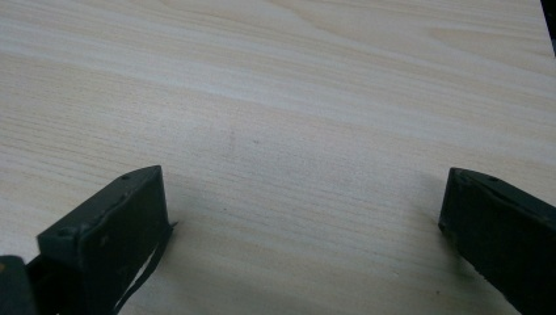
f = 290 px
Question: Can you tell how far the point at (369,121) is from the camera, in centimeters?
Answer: Approximately 11.7 cm

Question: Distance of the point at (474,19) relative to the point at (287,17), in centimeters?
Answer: Approximately 9.6 cm

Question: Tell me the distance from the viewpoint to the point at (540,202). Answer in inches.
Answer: Approximately 2.5 in

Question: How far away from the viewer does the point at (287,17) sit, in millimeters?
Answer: Approximately 145 mm

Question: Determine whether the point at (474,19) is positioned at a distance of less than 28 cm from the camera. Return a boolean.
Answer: True

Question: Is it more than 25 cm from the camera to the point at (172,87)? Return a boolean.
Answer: False

